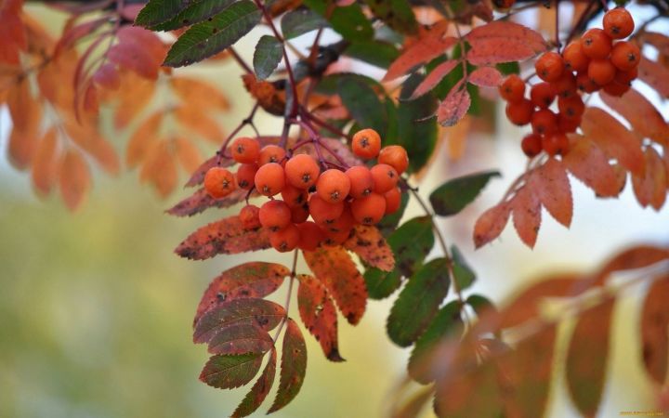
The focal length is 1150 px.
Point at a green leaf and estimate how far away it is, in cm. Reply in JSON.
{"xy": [291, 366], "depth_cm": 34.9}
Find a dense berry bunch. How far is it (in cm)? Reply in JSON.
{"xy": [312, 190], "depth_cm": 33.2}
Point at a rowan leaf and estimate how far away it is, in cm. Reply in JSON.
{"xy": [222, 240], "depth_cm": 35.6}
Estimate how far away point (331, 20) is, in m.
0.399
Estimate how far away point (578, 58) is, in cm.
34.3
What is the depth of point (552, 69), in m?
0.345
